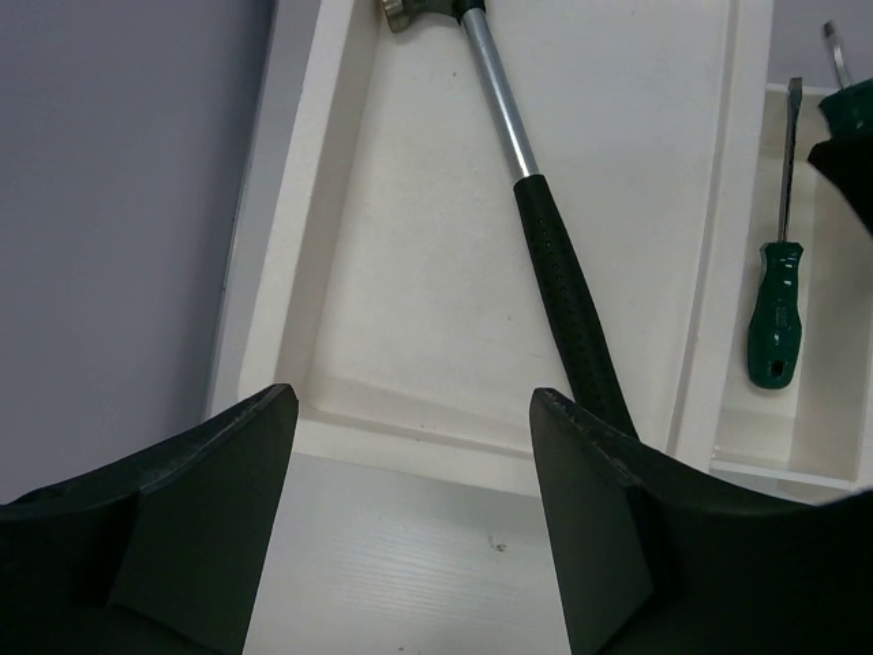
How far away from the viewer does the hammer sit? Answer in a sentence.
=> The hammer is at a depth of 22.4 centimeters.
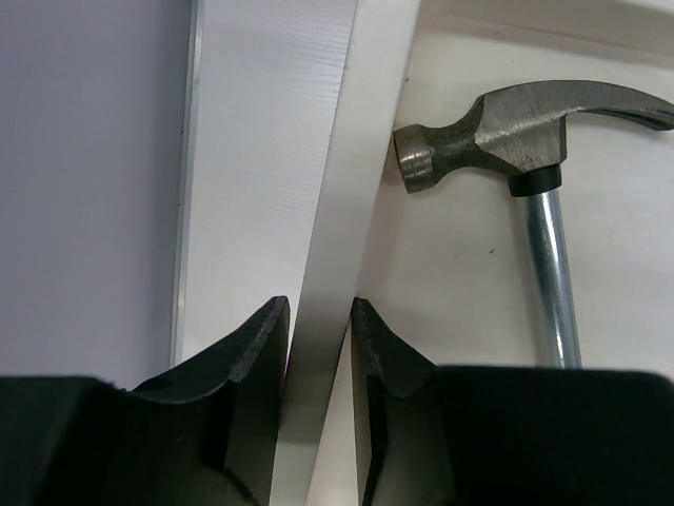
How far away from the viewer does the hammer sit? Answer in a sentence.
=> The hammer is at a depth of 11.2 centimeters.
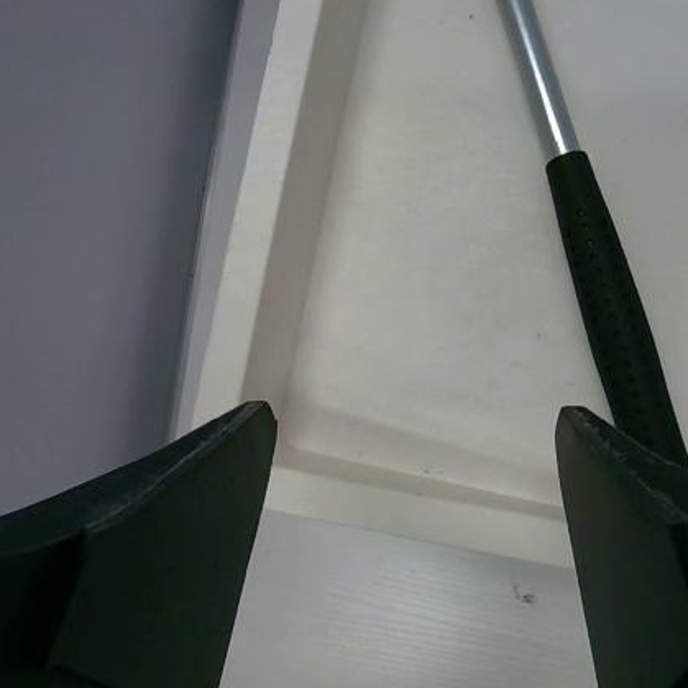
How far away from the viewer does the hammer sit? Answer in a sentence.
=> The hammer is at a depth of 21.0 centimeters.
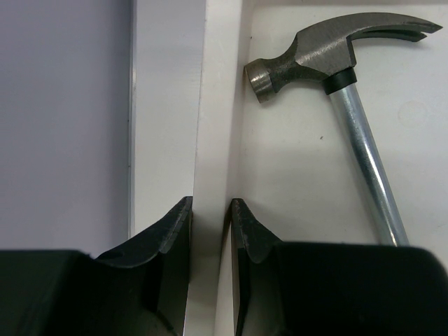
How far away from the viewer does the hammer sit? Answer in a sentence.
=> The hammer is at a depth of 11.7 centimeters.
